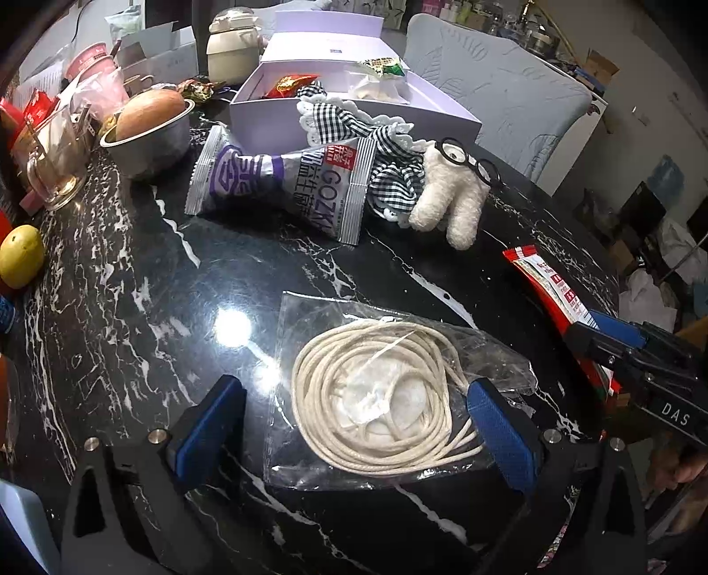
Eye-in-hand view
From where the picture was taken, the surface at column 405, row 193 is about 15.3 centimetres away.
Out of the surface at column 408, row 206 and the surface at column 175, row 369, closest to the camera is the surface at column 175, row 369.
The surface at column 282, row 330 sits 13.0 centimetres from the camera.
